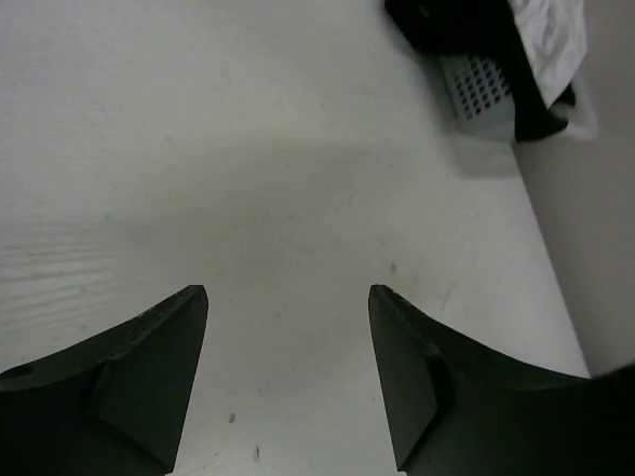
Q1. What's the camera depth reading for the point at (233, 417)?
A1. Approximately 9.6 inches

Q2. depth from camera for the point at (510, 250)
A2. Approximately 22.0 inches

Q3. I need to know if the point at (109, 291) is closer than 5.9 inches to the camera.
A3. No

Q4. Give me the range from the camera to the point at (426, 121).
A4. Approximately 19.9 inches

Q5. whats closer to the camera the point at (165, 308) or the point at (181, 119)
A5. The point at (165, 308)

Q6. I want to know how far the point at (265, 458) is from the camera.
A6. Approximately 9.9 inches

